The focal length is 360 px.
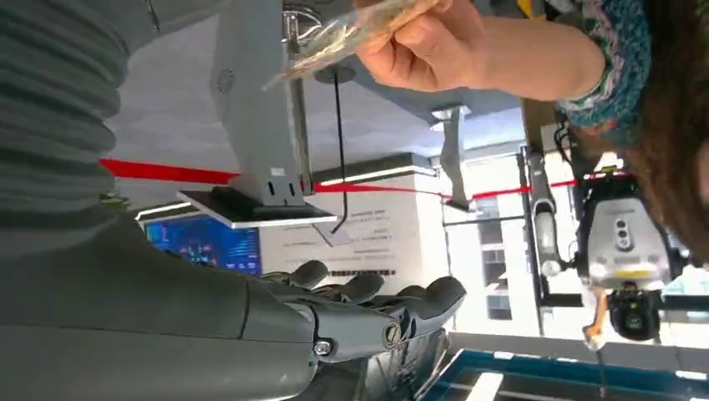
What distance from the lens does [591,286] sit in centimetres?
163.0

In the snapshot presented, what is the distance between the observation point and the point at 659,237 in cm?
148.7

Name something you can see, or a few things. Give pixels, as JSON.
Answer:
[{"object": "card", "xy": [351, 33]}]

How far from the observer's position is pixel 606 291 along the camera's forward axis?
5.271 feet

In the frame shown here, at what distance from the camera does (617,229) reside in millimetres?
1548

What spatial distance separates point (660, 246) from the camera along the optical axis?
1483 mm

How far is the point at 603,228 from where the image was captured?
1581 mm
